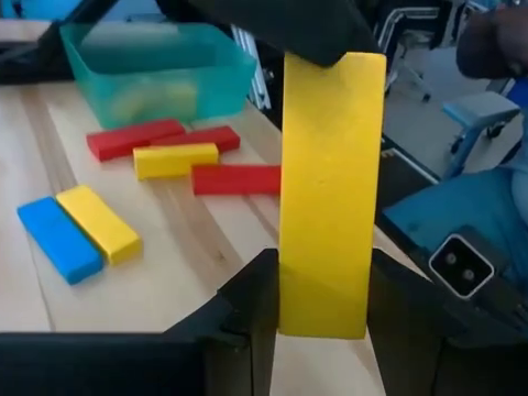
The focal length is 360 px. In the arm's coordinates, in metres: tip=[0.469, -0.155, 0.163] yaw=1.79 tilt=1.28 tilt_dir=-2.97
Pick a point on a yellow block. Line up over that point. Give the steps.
Yellow block: pixel (331, 188)
Spot straight below the gripper: (321, 263)
Offset right in the picture ≈ -0.004 m
Offset up in the picture ≈ -0.003 m
Picture right, in the arm's axes = (cos(yaw), sin(yaw)) = (cos(1.79), sin(1.79)) = (-0.217, 0.976)
Picture up, in the arm's axes = (-sin(yaw), cos(yaw)) = (-0.976, -0.217)
Move = offset right · picture right + offset up · picture up = -0.004 · (-0.217, 0.976) + (-0.003) · (-0.976, -0.217) = (0.004, -0.003) m
Target = tip + move = (0.469, -0.155) + (0.004, -0.003) = (0.473, -0.158) m
Length of the move = √(0.004² + (-0.003)²) = 0.005 m
Lined up already (within 0.02 m)? 0.005 < 0.02, so yes
